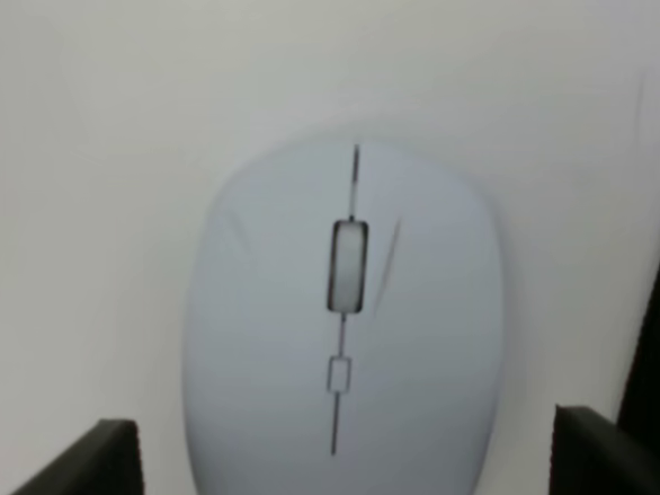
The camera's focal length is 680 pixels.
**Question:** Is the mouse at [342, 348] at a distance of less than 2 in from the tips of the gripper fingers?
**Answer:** Yes

